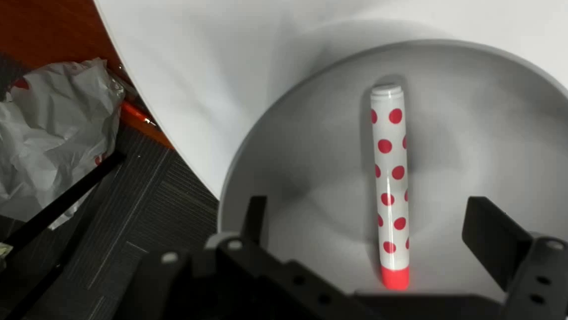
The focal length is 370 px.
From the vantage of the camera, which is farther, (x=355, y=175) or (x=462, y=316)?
(x=355, y=175)

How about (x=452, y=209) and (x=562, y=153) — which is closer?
(x=562, y=153)

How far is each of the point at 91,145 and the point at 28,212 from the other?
203mm

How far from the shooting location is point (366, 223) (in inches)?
9.21

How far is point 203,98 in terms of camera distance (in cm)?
21.2

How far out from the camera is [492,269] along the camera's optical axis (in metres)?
0.134

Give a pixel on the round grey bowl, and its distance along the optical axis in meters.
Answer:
[298, 162], 0.209 meters

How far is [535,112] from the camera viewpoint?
163 millimetres

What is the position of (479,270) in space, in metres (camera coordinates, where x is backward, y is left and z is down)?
(-0.212, -0.117, 0.066)

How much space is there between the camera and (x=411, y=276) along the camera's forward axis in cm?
22.9

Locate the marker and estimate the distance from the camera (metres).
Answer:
[392,187], 0.208 metres

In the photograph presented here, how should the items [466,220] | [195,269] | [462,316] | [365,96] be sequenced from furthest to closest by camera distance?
[365,96] → [466,220] → [195,269] → [462,316]

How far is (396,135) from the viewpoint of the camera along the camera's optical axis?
19.7 centimetres

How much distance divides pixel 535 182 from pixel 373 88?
0.326 feet

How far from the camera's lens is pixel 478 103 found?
0.187 m

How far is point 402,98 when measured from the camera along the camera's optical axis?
191 mm

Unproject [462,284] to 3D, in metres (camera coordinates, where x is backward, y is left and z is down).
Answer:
(-0.214, -0.107, 0.075)

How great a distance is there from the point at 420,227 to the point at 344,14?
139 mm

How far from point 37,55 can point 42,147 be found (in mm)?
324
